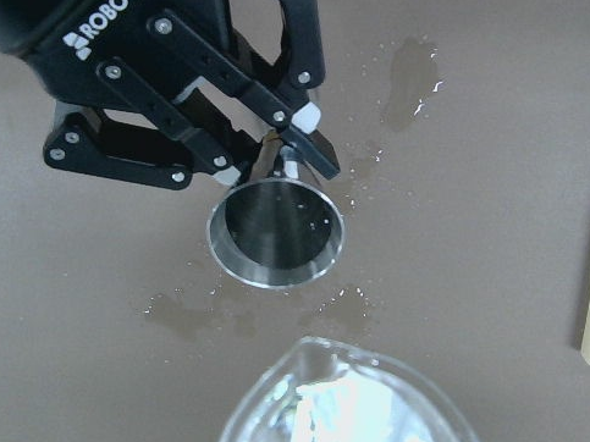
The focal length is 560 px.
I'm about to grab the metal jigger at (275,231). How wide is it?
Approx. 46 millimeters

